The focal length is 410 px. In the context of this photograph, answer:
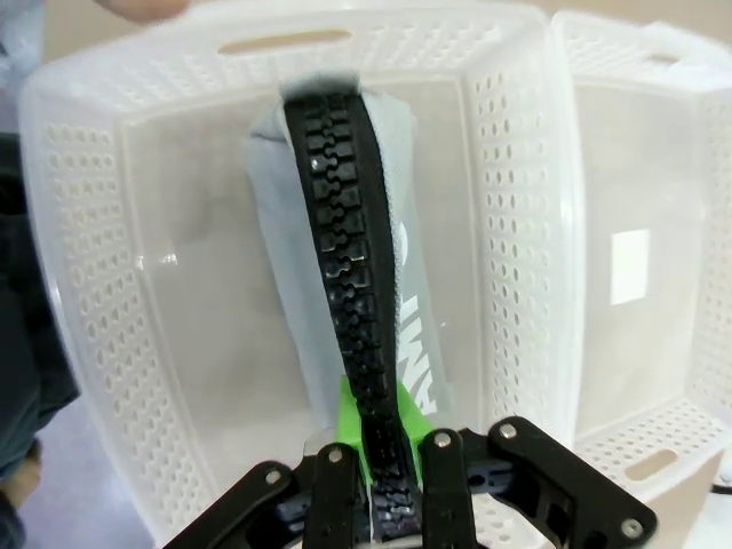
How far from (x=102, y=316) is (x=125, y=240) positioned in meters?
0.05

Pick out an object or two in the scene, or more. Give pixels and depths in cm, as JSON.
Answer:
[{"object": "pouch", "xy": [344, 253], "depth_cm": 11.7}]

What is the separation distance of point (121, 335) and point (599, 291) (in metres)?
0.28

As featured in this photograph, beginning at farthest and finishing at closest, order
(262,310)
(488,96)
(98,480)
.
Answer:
(98,480), (262,310), (488,96)

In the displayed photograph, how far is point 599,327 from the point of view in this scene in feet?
0.84

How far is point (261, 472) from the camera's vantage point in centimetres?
9.7

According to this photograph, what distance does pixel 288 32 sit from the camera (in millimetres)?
130

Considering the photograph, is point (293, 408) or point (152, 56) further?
point (293, 408)

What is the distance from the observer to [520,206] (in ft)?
0.60

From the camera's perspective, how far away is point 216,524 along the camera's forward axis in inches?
3.13

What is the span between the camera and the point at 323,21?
0.13 meters

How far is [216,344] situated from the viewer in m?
0.21

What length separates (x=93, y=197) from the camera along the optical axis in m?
0.16

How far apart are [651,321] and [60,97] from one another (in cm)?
38.2

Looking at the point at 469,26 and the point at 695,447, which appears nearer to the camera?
the point at 469,26

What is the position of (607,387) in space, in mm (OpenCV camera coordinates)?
(180, 80, 270)

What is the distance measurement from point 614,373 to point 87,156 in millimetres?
355

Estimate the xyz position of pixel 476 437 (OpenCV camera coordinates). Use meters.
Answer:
(0.030, 0.044, 0.108)
